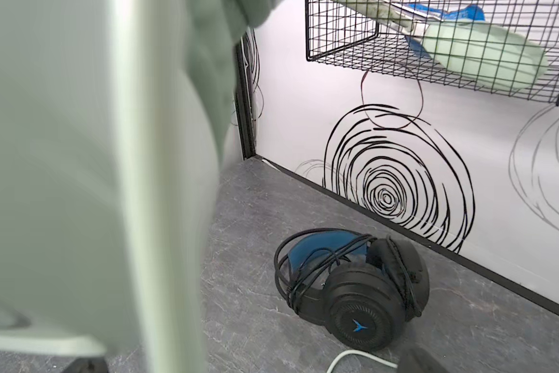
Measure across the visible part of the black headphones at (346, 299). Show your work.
Real span ≈ 15.9 cm
Edge pixels: (340, 340), (358, 233)
Apparent span = √((358 − 340)² + (340 − 233)²) = 109 px
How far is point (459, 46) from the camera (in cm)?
28.2
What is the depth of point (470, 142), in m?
0.489
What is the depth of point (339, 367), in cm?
40.3
